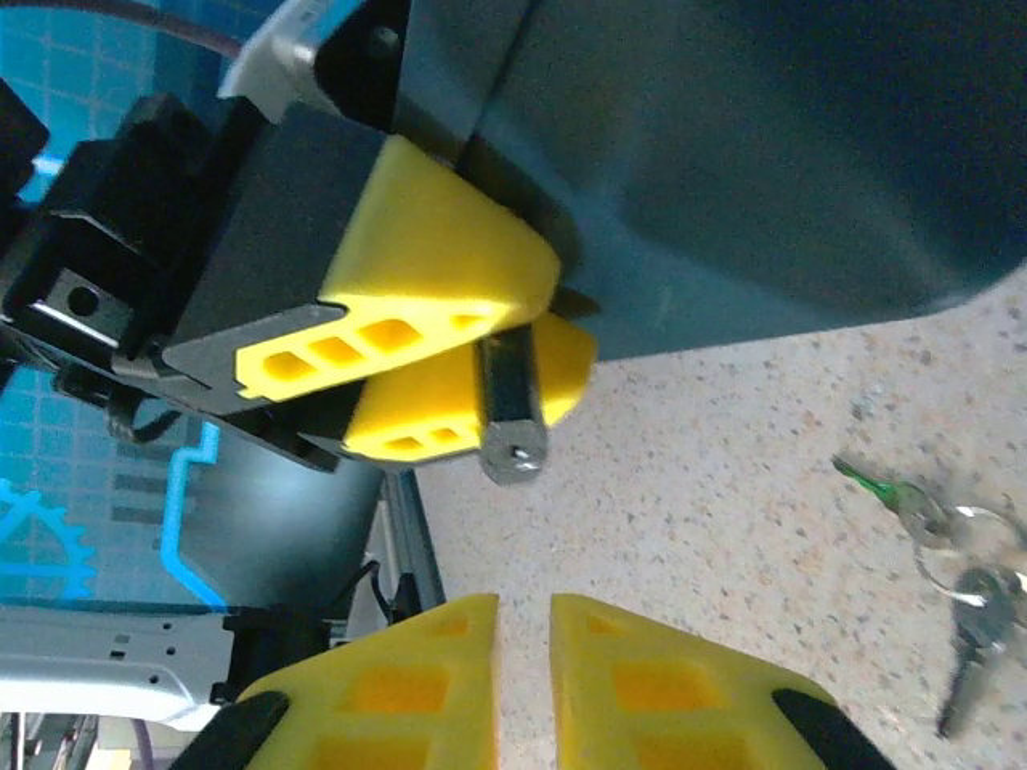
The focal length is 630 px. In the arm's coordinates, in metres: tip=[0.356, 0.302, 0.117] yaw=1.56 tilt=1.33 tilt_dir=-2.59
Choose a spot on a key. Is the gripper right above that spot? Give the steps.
Key: pixel (968, 626)
Where the gripper would land: (982, 653)
Offset right in the image ~ 0.000 m
Offset up in the image ~ 0.006 m
Image right, in the arm's axes = (cos(yaw), sin(yaw)) = (cos(1.56), sin(1.56)) = (0.011, 1.000)
Image up, in the arm's axes = (-sin(yaw), cos(yaw)) = (-1.000, 0.011)
Move = offset right * image right + offset up * image up = 0.000 * (0.011, 1.000) + 0.006 * (-1.000, 0.011) = (-0.006, 0.000) m
Target = tip + move = (0.356, 0.302) + (-0.006, 0.000) = (0.350, 0.302) m
Distance to move = sqrt((-0.006)**2 + 0.000**2) = 0.006 m
Lined up (within 0.02 m)? 0.006 < 0.02, so yes
